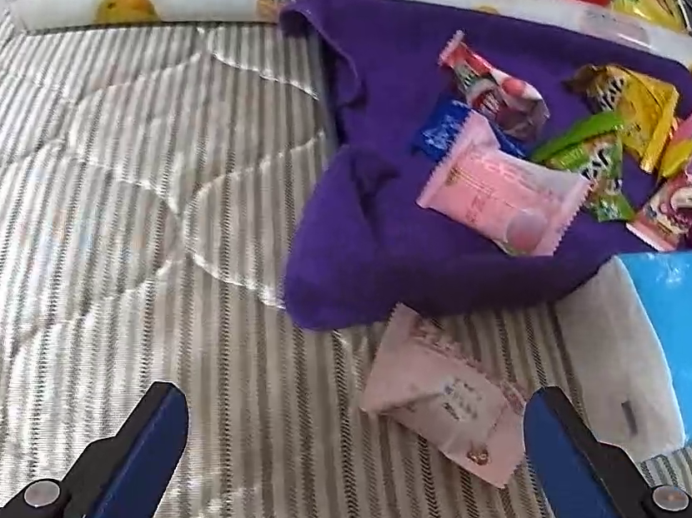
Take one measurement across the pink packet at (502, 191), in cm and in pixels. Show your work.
True span ≈ 6.9 cm
Edge pixels: (444, 157), (565, 229)
Apparent span = √((565 - 444)² + (229 - 157)²) = 141 px
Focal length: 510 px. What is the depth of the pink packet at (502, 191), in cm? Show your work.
Depth = focal length · true span / apparent span = 510 · 6.9 / 141 = 25.0 cm
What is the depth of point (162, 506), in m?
0.163
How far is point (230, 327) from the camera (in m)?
0.208
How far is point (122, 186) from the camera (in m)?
0.236
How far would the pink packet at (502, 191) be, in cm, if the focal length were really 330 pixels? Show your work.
Depth = focal length · true span / apparent span = 330 · 6.9 / 141 = 16.1 cm
